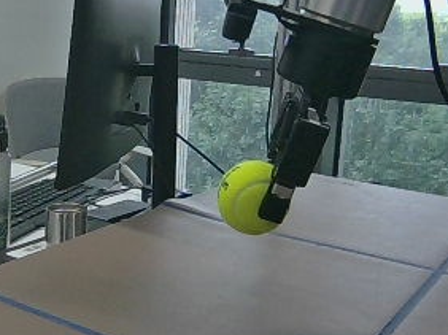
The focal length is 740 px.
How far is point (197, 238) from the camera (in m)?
0.96
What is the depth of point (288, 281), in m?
0.82
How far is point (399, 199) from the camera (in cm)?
121.1
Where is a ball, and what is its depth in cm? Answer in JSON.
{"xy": [245, 183], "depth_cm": 62.1}
